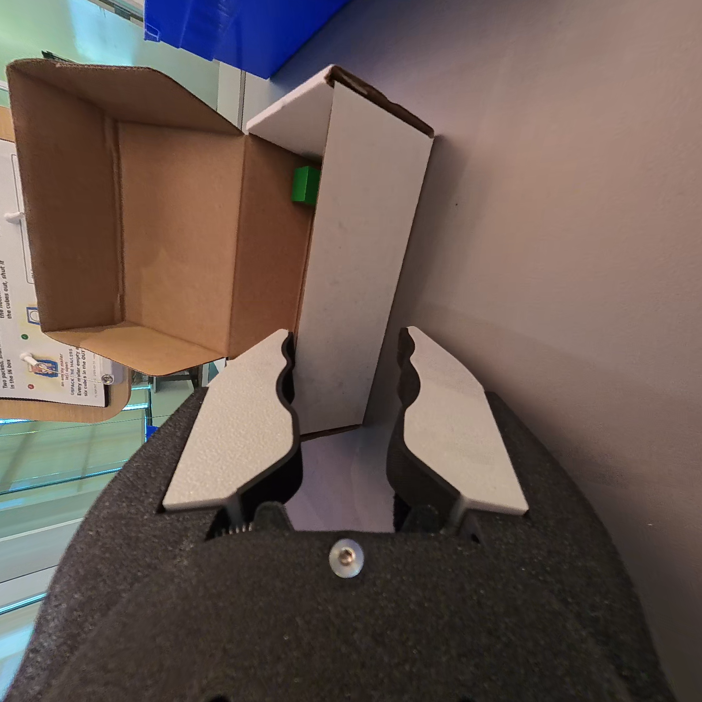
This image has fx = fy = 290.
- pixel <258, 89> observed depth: 32.0 cm
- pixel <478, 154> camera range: 11.5 cm
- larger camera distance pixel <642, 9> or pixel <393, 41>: Pixel <393, 41>
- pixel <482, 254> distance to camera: 11.4 cm
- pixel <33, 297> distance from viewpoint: 33.0 cm
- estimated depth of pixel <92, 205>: 20.2 cm
